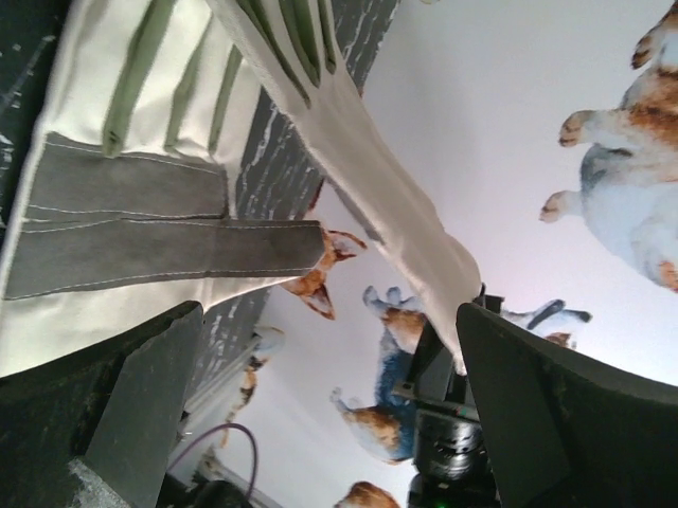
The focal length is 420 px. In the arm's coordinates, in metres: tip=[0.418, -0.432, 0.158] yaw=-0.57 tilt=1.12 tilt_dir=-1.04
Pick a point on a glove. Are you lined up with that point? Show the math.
Glove: pixel (123, 232)
Spot straight below the gripper: (44, 152)
Offset right in the picture ≈ -0.010 m, ignoring height (the point only appears right of the landing spot because of the viewpoint)
Offset up in the picture ≈ -0.055 m
Picture right, in the arm's axes = (cos(yaw), sin(yaw)) = (cos(-0.57), sin(-0.57)) = (0.842, -0.540)
Picture up, in the arm's axes = (-sin(yaw), cos(yaw)) = (0.540, 0.842)
Move = offset right * picture right + offset up * picture up = -0.010 * (0.842, -0.540) + (-0.055) * (0.540, 0.842) = (-0.038, -0.041) m
New position = tip + move = (0.418, -0.432) + (-0.038, -0.041) = (0.380, -0.473) m
Distance to move = sqrt((-0.038)^2 + (-0.041)^2) = 0.056 m
Lined up (within 0.02 m)? 0.056 >= 0.02, so no
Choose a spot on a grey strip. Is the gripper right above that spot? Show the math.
Grey strip: pixel (76, 256)
Spot straight below the gripper: (44, 152)
Offset right in the picture ≈ -0.032 m, ignoring height (the point only appears right of the landing spot because of the viewpoint)
Offset up in the picture ≈ -0.043 m
Picture right, in the arm's axes = (cos(yaw), sin(yaw)) = (cos(-0.57), sin(-0.57)) = (0.842, -0.540)
Picture up, in the arm's axes = (-sin(yaw), cos(yaw)) = (0.540, 0.842)
Move = offset right * picture right + offset up * picture up = -0.032 * (0.842, -0.540) + (-0.043) * (0.540, 0.842) = (-0.050, -0.019) m
New position = tip + move = (0.418, -0.432) + (-0.050, -0.019) = (0.368, -0.451) m
Distance to move = sqrt((-0.050)^2 + (-0.019)^2) = 0.053 m
Lined up (within 0.02 m)? 0.053 >= 0.02, so no
